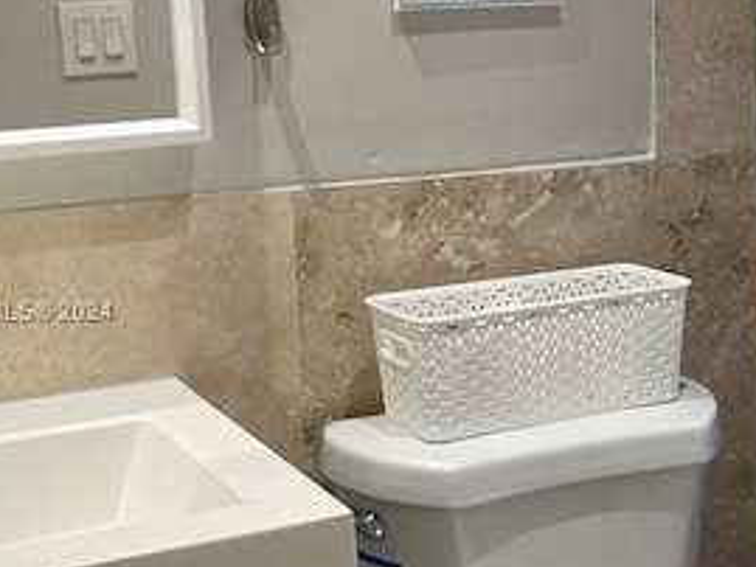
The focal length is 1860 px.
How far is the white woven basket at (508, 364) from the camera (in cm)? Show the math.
Edge pixels: (377, 374), (684, 333)
Physical size ≈ 33.7 cm
Size in the image = √((684 − 377)² + (374 − 333)²) = 310 px
Distance from the camera = focal length × physical size ÷ size in the image = 1860 × 33.7 ÷ 310 = 202.2 cm
